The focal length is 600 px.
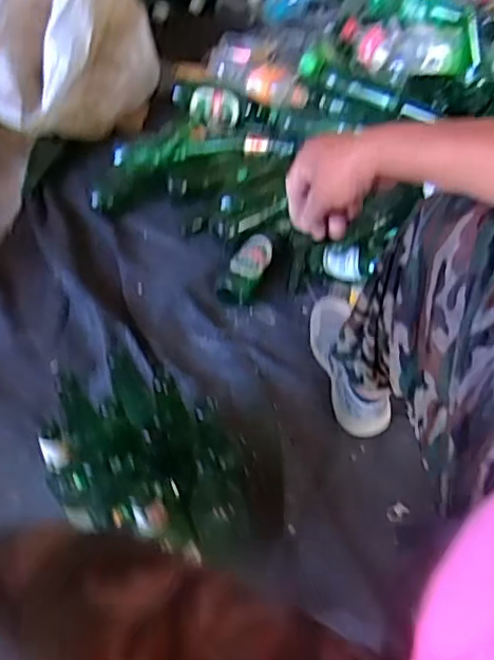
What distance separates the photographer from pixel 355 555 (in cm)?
82.6

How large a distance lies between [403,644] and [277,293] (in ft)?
2.191

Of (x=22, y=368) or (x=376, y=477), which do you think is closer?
(x=376, y=477)

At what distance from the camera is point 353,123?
1.228 metres

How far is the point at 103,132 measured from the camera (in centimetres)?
139.1

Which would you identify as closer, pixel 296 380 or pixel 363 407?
pixel 363 407

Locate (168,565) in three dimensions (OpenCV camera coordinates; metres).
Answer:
(-0.050, 0.152, 0.368)

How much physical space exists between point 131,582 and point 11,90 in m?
1.125

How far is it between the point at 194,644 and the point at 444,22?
1192mm

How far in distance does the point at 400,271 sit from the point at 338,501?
0.418m

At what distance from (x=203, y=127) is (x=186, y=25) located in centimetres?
53.9

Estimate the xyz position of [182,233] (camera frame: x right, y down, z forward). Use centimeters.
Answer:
(-11.9, -17.0, 125.1)

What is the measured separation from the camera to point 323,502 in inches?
34.61

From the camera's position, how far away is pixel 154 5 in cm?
166.6

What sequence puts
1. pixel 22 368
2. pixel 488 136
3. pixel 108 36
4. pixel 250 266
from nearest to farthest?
pixel 488 136 → pixel 22 368 → pixel 250 266 → pixel 108 36

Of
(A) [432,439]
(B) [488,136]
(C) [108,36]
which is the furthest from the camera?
(C) [108,36]

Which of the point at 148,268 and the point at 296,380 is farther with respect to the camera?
the point at 148,268

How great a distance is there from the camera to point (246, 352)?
1.070m

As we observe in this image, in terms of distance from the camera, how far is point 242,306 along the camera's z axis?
1.126 metres

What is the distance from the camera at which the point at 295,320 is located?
3.807 feet

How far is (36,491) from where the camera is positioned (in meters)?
0.929

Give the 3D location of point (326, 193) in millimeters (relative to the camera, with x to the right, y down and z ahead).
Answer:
(85, -129, 643)

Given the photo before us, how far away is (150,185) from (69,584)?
3.435 ft
